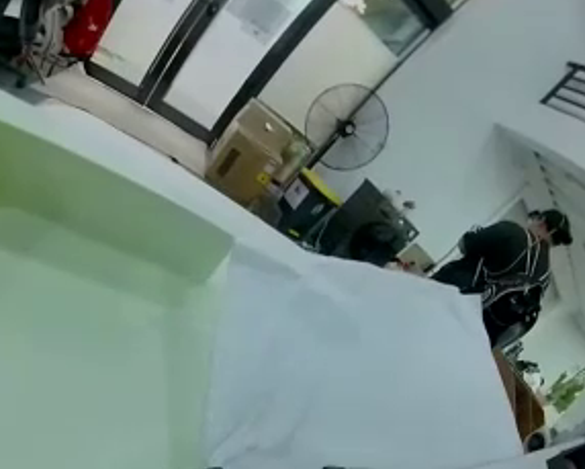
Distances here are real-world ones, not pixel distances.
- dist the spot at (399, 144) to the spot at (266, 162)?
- 1.57 metres
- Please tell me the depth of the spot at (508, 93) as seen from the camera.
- 3.11 metres
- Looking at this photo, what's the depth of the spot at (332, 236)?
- 3.04 metres
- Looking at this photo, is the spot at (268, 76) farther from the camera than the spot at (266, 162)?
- yes
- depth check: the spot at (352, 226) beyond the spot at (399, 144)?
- no
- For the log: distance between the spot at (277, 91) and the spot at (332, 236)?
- 1.52 metres
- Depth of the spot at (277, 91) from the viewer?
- 3.07 metres
